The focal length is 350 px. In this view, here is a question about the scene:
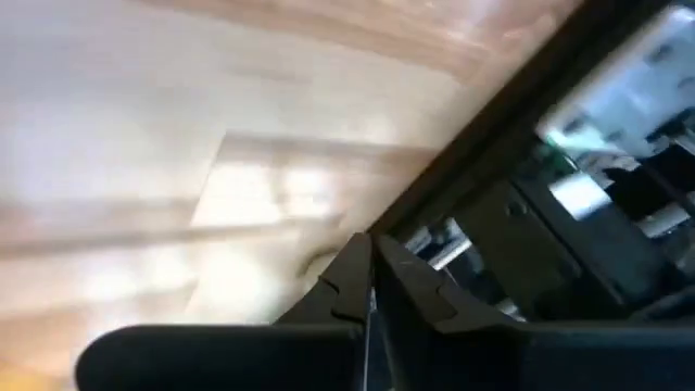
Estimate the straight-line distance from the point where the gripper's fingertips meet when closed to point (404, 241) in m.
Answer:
0.065

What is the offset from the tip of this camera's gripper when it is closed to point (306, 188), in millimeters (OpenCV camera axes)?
(-25, -20, 21)

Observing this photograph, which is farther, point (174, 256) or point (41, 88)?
point (174, 256)

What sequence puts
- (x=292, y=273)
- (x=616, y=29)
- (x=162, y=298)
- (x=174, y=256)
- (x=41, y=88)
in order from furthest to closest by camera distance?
(x=292, y=273), (x=162, y=298), (x=174, y=256), (x=616, y=29), (x=41, y=88)

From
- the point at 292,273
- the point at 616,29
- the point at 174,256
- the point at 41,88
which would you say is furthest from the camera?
the point at 292,273

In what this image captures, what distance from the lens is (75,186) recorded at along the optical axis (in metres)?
0.081

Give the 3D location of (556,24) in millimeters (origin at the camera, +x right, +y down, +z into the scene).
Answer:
(69, -55, 113)

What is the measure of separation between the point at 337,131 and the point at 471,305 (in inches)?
2.54

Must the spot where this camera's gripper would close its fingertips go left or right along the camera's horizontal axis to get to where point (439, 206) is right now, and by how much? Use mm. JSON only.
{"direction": "right", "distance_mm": 31}

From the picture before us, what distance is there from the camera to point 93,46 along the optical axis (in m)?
0.060

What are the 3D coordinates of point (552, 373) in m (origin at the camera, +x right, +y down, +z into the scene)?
(0.021, 0.019, 0.036)

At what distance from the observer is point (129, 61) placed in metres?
0.064

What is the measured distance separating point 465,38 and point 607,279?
9.2cm

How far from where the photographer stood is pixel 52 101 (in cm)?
6.4

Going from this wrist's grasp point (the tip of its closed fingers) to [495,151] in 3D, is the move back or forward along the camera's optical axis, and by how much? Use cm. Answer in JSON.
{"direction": "forward", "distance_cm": 2.8}

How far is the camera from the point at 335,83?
9.1cm

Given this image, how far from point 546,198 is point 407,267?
76 millimetres

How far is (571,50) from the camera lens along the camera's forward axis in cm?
11.5

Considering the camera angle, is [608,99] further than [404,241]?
No

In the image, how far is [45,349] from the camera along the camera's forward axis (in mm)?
141

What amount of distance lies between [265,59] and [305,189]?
2.38 inches

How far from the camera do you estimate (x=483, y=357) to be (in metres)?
0.043

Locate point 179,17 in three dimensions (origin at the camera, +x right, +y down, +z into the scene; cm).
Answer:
(-2.9, -3.1, 6.2)

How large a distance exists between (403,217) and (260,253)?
69mm

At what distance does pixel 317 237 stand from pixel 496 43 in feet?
0.355

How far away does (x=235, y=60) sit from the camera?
7.3cm
